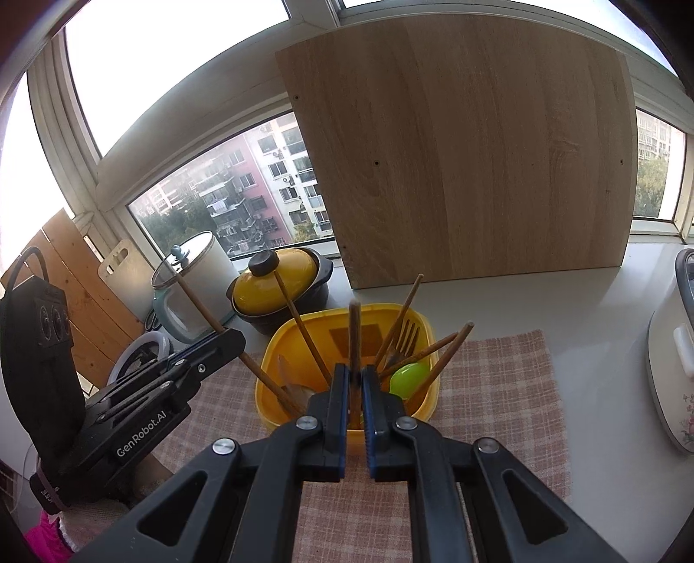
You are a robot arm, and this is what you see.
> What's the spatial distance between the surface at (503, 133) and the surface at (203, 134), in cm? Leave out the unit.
46.9
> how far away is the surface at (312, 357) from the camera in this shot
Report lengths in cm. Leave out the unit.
27.0
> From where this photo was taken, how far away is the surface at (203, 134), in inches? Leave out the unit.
13.6
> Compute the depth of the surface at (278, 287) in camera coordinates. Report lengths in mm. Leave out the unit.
383
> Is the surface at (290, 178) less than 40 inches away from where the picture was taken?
Yes.
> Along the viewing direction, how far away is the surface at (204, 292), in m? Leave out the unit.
0.453
